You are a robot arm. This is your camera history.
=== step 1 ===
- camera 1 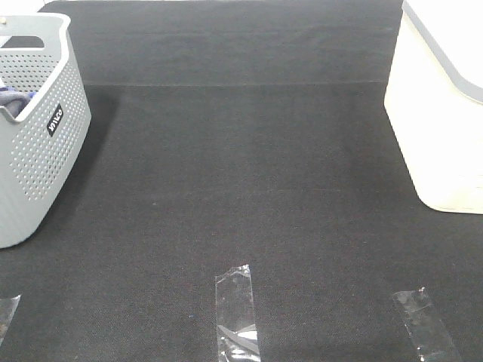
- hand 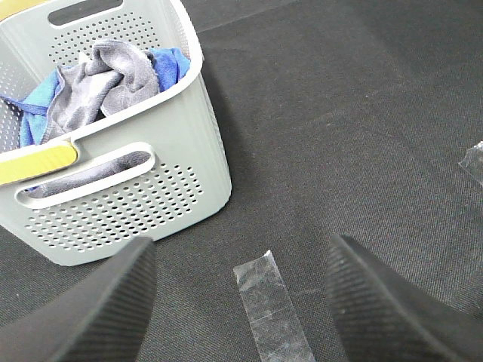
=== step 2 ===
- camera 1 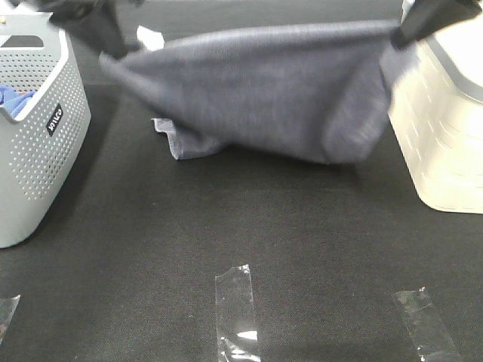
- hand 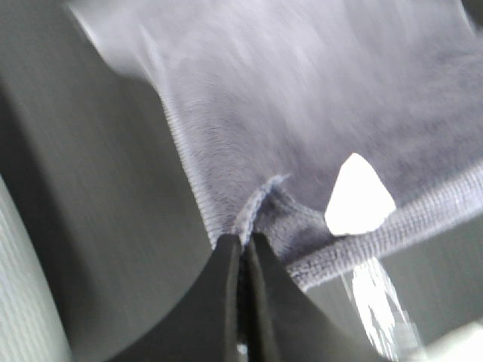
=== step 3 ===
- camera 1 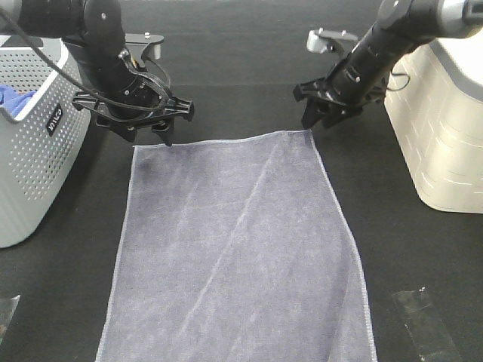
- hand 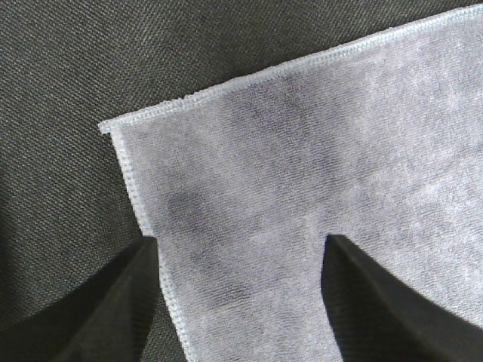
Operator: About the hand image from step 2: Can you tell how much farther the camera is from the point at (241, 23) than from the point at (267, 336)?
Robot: Depth difference is 271 millimeters.
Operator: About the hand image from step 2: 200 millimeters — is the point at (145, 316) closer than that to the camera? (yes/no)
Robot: no
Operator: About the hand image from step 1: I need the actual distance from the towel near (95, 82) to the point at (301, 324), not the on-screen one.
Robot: Best guess: 373 millimeters.
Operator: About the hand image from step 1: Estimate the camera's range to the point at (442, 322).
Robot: I'd say 72 millimeters.
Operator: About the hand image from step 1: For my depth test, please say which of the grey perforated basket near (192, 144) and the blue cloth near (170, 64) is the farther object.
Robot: It would be the blue cloth.
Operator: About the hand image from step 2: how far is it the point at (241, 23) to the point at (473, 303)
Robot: That's roughly 354 millimeters.
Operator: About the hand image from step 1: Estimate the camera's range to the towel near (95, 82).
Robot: 478 millimeters.
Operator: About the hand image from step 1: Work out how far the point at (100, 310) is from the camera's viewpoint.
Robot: 77 millimeters from the camera.
